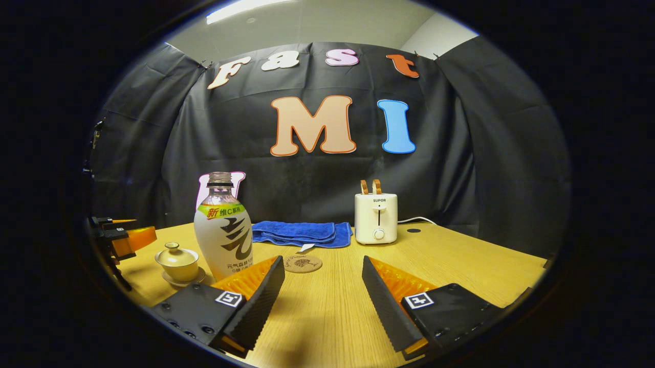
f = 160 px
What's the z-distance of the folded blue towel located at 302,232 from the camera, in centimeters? 56.7 centimeters
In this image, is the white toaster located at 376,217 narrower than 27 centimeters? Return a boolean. true
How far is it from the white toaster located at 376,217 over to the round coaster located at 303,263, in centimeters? 24.3 centimeters
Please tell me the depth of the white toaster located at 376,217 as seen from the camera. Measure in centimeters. 44.4 centimeters
